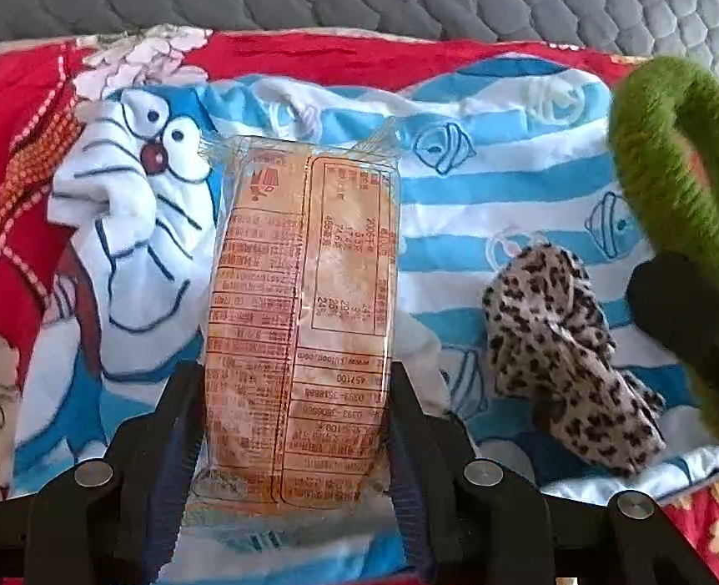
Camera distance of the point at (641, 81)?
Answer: 9.4 cm
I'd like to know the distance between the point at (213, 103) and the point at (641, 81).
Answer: 21.5 cm
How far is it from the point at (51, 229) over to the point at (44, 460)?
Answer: 12.6 cm
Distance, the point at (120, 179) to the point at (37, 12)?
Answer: 32.3 cm
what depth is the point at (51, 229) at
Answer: 21.7 cm
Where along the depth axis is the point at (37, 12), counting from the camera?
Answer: 35.7 cm
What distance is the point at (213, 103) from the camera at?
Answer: 24.9 cm
